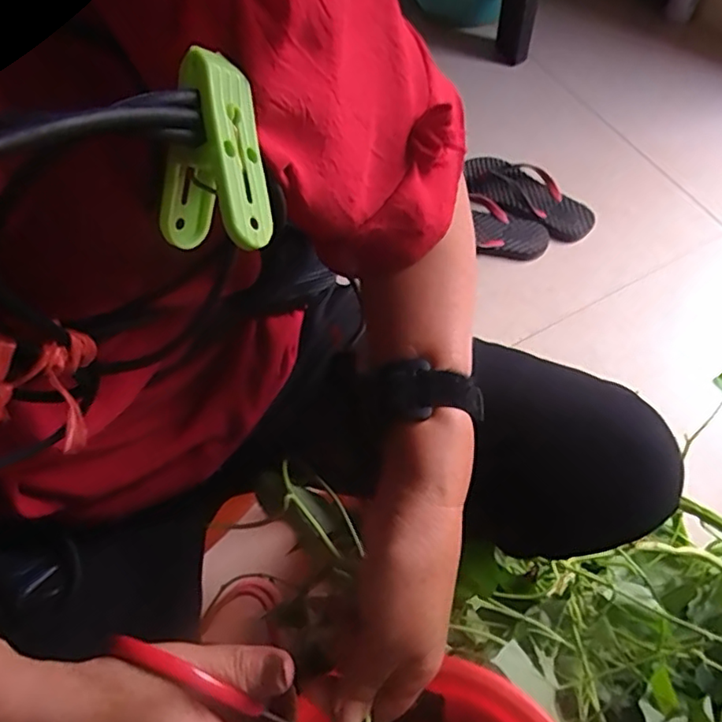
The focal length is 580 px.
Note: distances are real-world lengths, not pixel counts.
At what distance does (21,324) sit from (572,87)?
1.500 m

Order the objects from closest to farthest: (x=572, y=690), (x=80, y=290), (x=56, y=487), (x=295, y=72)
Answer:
(x=295, y=72), (x=80, y=290), (x=56, y=487), (x=572, y=690)

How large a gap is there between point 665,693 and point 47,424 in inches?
22.17

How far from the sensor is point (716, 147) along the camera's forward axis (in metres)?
1.272

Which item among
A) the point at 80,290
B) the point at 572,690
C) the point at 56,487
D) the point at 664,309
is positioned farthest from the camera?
the point at 664,309

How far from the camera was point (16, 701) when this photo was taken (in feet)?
0.931

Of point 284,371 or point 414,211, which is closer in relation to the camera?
point 414,211

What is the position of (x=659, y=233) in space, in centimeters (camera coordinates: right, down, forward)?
(60.1, -25.6, 117.0)

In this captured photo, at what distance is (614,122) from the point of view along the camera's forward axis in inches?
51.26

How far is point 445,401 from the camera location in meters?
0.326

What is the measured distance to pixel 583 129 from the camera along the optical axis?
134.4 cm

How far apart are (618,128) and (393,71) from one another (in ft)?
3.990

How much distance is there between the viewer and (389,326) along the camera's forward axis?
34.9 centimetres

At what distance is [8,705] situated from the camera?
0.283 m

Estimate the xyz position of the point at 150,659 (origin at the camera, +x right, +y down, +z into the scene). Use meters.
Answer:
(-0.108, 0.152, 0.297)

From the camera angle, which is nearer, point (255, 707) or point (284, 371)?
point (255, 707)

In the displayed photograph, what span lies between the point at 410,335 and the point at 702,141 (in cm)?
128.1

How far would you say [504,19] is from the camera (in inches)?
54.36

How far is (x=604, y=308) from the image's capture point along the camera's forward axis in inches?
42.73

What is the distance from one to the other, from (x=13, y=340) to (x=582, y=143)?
1.373 meters

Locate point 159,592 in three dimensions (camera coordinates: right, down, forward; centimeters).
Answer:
(-17.6, 20.2, 50.7)

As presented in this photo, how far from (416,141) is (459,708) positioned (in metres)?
0.502

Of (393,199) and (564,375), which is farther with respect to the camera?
(564,375)
